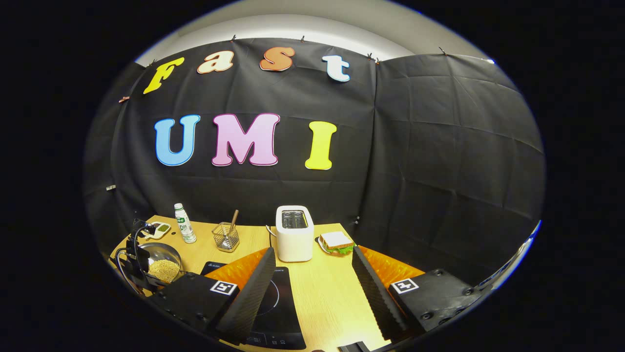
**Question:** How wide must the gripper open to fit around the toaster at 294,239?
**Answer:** around 12.2 cm

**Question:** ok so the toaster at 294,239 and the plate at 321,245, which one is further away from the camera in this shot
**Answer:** the plate

